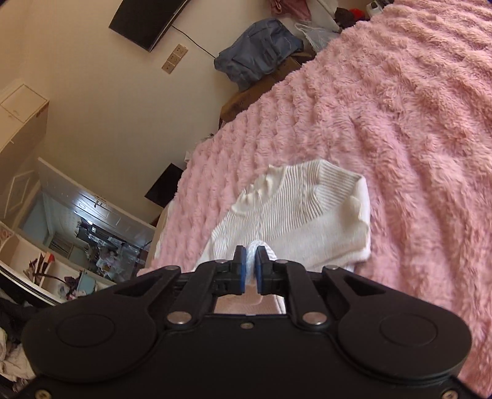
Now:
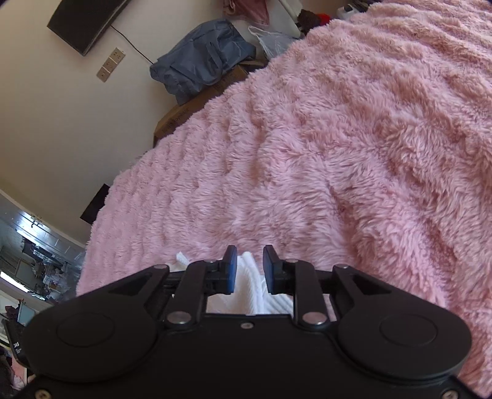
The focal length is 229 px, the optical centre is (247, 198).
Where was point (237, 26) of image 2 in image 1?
[285, 24]
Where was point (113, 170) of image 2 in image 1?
[178, 151]
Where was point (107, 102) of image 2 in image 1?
[173, 91]
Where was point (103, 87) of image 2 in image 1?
[169, 78]
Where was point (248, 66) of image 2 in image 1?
[299, 57]
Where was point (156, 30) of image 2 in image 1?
[213, 28]
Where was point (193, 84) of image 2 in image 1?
[253, 73]
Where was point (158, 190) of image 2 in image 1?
[243, 144]
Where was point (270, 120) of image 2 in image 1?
[319, 92]
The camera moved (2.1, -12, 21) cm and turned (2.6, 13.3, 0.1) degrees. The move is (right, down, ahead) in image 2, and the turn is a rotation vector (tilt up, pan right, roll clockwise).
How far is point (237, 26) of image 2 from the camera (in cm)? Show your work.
Same point in image 1: (285, 24)
Lens distortion: too large to triangulate
Estimated depth ≈ 99.5 cm
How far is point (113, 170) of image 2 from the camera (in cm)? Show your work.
Same point in image 1: (178, 151)
Lens distortion: too large to triangulate
Estimated depth ≈ 167.7 cm
